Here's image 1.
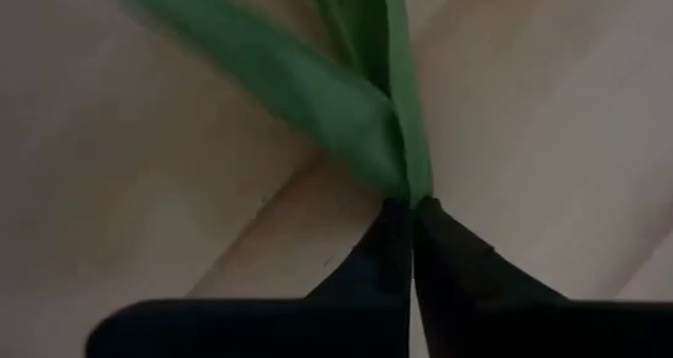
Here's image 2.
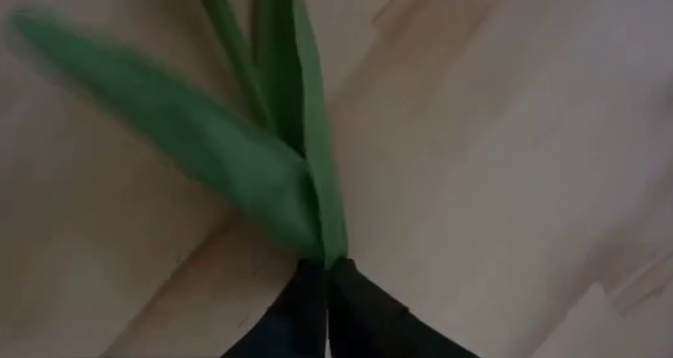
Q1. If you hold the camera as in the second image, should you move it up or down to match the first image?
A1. down

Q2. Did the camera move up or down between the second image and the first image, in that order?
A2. down

